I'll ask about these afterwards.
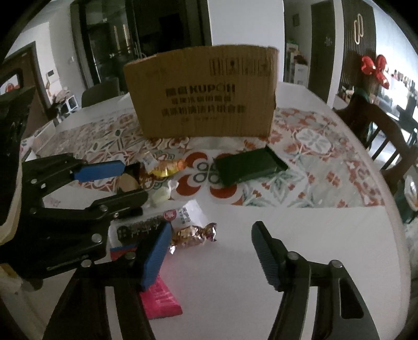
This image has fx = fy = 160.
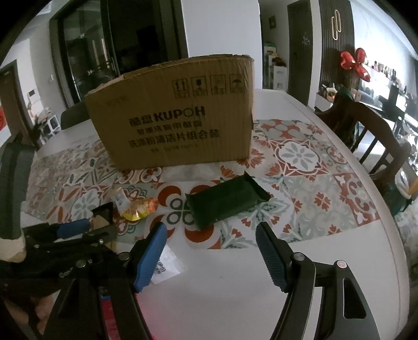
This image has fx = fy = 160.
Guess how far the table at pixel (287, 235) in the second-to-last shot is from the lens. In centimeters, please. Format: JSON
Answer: {"estimate_cm": 14.5}
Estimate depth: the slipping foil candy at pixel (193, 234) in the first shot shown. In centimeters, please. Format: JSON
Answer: {"estimate_cm": 14.0}
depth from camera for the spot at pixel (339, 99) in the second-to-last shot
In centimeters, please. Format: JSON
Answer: {"estimate_cm": 146.7}
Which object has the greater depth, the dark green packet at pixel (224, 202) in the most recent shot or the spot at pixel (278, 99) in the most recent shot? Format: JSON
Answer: {"estimate": "spot at pixel (278, 99) in the most recent shot"}
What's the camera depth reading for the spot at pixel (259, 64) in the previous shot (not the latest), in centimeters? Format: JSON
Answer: {"estimate_cm": 16.4}
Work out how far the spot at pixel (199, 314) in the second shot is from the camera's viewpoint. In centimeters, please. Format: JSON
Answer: {"estimate_cm": 10.7}
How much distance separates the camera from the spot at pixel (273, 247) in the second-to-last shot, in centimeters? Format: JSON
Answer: {"estimate_cm": 7.9}
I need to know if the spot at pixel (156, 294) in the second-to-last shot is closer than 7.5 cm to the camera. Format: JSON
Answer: {"estimate": false}
